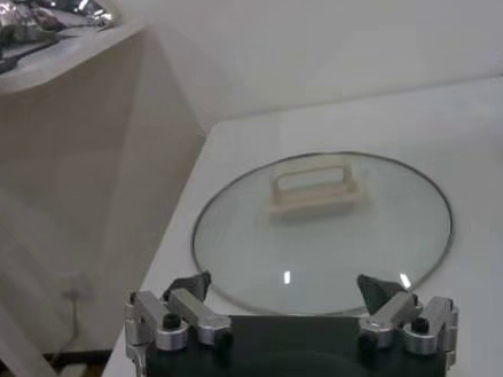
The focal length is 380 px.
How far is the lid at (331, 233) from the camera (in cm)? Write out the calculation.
True size ≈ 27.5 cm
Edge pixels: (194, 233), (452, 233)
Size in pixels = 452 - 194 = 258 px
Distance from the camera = focal length · true size / size in pixels = 380 · 27.5 / 258 = 40.5 cm
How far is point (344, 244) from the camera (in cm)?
38.1
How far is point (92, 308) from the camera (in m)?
1.076
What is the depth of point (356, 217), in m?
0.412
